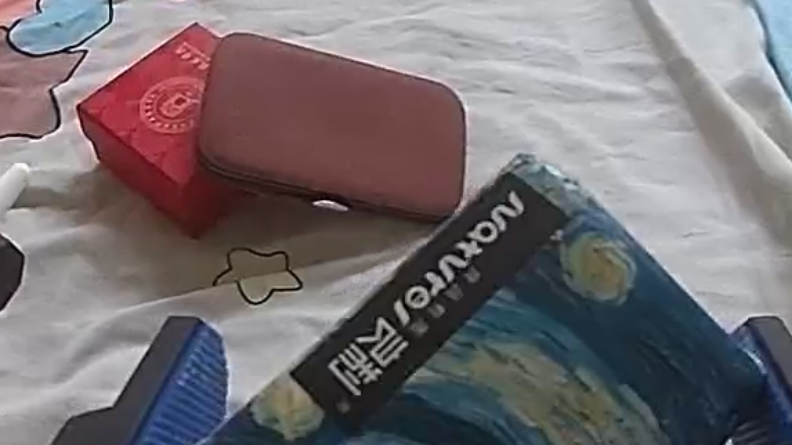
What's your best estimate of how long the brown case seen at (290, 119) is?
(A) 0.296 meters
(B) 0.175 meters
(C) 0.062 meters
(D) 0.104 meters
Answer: (D) 0.104 meters
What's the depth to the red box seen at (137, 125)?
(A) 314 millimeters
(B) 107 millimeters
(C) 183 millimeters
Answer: (A) 314 millimeters
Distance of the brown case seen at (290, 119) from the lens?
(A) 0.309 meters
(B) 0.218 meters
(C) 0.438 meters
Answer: (A) 0.309 meters
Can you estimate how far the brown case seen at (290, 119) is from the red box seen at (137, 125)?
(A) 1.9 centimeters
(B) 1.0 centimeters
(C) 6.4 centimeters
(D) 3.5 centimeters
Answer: (C) 6.4 centimeters
